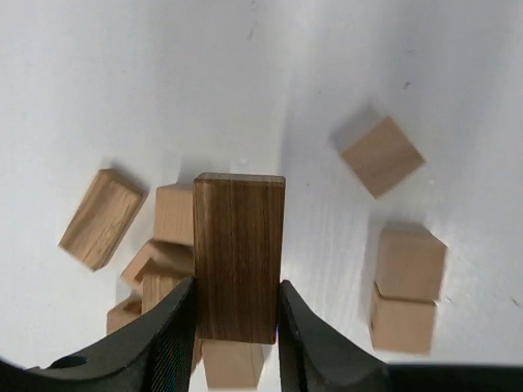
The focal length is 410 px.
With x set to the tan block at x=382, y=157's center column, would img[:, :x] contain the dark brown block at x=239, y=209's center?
Yes.
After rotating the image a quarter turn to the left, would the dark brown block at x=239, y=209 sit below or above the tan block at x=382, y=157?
Below.
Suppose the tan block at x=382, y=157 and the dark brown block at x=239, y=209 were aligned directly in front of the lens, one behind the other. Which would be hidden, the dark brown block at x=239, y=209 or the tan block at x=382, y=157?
The tan block.
